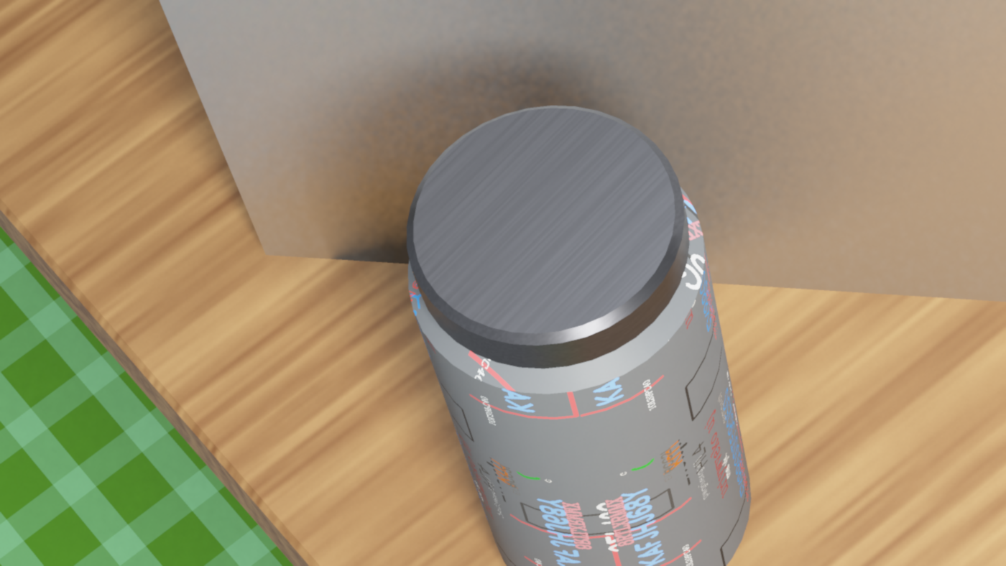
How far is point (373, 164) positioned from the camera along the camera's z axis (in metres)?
0.88

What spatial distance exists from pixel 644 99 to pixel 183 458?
1.10 meters

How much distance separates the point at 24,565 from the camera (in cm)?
187.8

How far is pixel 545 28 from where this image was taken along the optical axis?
0.81 meters

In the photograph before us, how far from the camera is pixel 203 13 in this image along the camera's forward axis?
2.729ft

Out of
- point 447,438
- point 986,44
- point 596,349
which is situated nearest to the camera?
point 596,349

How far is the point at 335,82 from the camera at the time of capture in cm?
85.0

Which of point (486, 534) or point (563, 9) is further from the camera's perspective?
point (486, 534)

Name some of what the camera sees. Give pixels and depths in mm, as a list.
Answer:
- jar [579,343]: 735 mm

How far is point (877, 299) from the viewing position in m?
0.90

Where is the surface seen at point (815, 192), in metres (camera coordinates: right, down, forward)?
(0.084, -0.024, 0.859)

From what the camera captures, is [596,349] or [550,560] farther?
[550,560]

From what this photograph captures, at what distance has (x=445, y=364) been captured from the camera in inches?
29.96

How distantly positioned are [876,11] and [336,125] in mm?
163

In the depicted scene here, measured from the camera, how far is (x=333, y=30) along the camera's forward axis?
2.720 feet

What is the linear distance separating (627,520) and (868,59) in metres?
0.13

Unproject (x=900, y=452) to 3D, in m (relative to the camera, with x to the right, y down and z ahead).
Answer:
(0.108, 0.046, 0.874)

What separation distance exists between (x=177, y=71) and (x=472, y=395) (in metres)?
0.25
